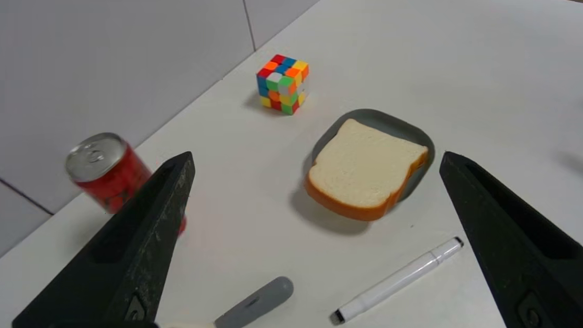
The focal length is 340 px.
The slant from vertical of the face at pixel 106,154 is 84°.
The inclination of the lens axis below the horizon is 53°.
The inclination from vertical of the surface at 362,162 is 80°.
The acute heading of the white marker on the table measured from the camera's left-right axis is 28°.
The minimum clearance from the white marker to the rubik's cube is 26cm.
